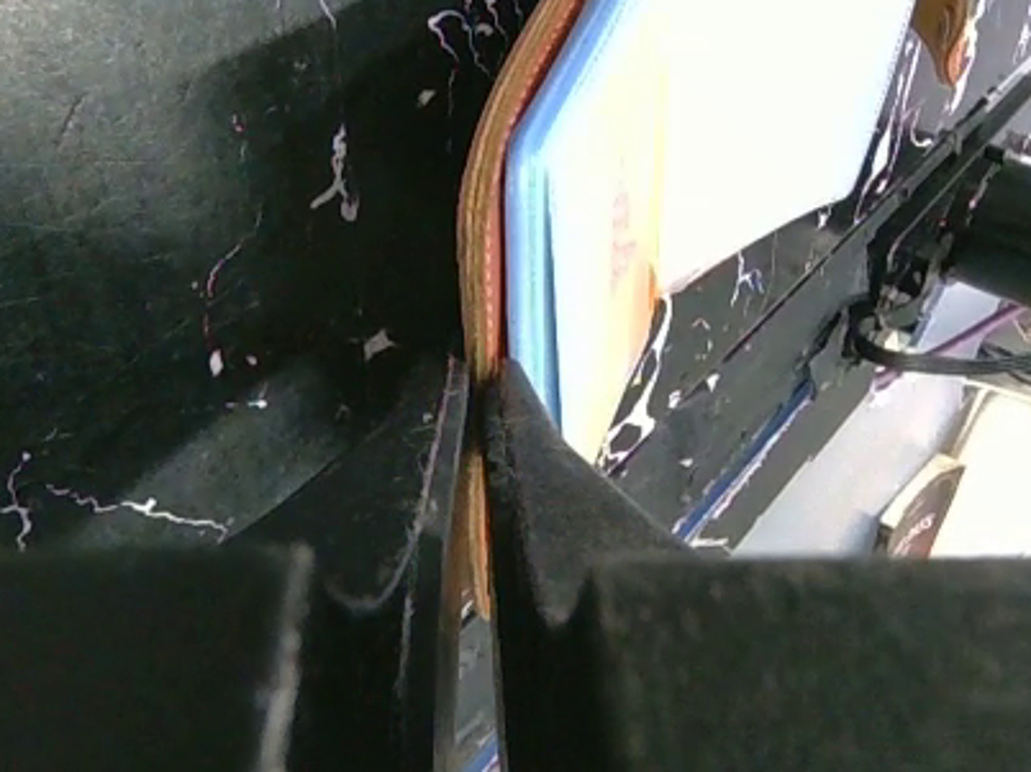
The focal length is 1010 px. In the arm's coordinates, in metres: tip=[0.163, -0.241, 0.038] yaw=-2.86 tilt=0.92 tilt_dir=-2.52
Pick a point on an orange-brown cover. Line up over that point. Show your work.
Orange-brown cover: pixel (486, 201)
Going straight down, the gripper lands at: (359, 309)
Offset right in the image ≈ -0.006 m, ignoring height (the point only appears right of the landing spot because of the viewpoint)
Offset up in the image ≈ 0.035 m
Image right, in the arm's axes = (cos(yaw), sin(yaw)) = (cos(-2.86), sin(-2.86)) = (-0.961, -0.278)
Image up, in the arm's axes = (-sin(yaw), cos(yaw)) = (0.278, -0.961)
Move = offset right × image right + offset up × image up = -0.006 × (-0.961, -0.278) + 0.035 × (0.278, -0.961) = (0.015, -0.032) m
New position = tip + move = (0.163, -0.241) + (0.015, -0.032) = (0.178, -0.273) m
Length of the move = √(0.015² + (-0.032)²) = 0.035 m
Already lined up (within 0.02 m)? 0.035 ≥ 0.02, so no
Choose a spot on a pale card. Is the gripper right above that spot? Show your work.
Pale card: pixel (788, 47)
Going straight down, the gripper lands at: (359, 309)
Offset right in the image ≈ 0.088 m
Offset up in the image ≈ 0.023 m
Image right, in the arm's axes = (cos(yaw), sin(yaw)) = (cos(-2.86), sin(-2.86)) = (-0.961, -0.278)
Image up, in the arm's axes = (-sin(yaw), cos(yaw)) = (0.278, -0.961)
Move = offset right × image right + offset up × image up = 0.088 × (-0.961, -0.278) + 0.023 × (0.278, -0.961) = (-0.078, -0.047) m
New position = tip + move = (0.163, -0.241) + (-0.078, -0.047) = (0.085, -0.288) m
Length of the move = √((-0.078)² + (-0.047)²) = 0.091 m
Lined up (within 0.02 m)? 0.091 ≥ 0.02, so no
